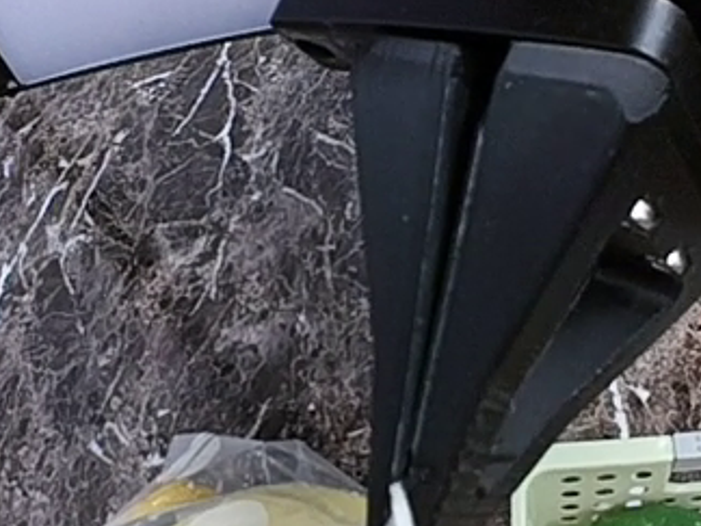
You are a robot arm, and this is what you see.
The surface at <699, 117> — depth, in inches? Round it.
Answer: Roughly 4 inches
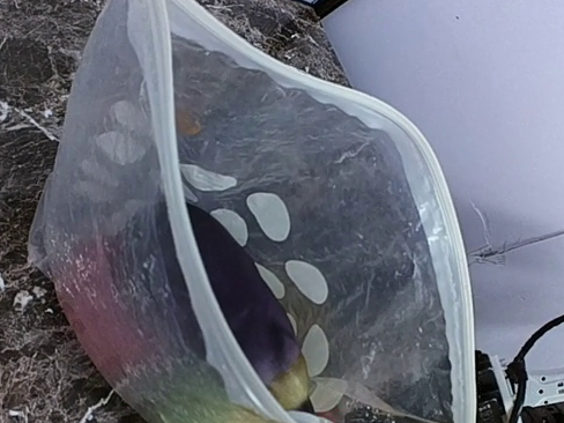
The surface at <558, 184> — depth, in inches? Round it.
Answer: Roughly 22 inches
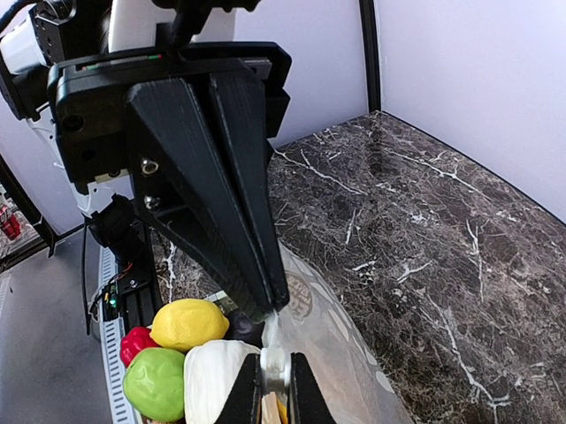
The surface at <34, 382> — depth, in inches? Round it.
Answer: Roughly 15 inches
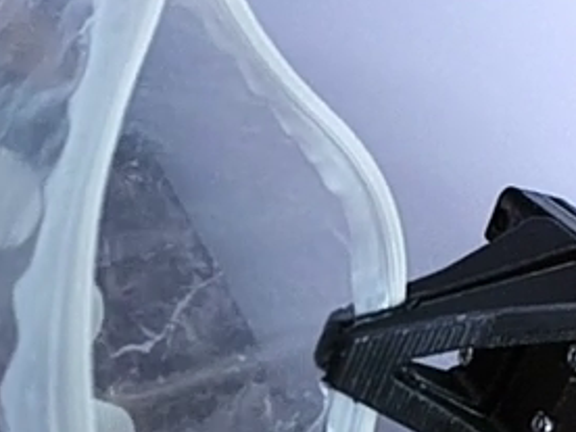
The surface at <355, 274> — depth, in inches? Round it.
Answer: Roughly 6 inches
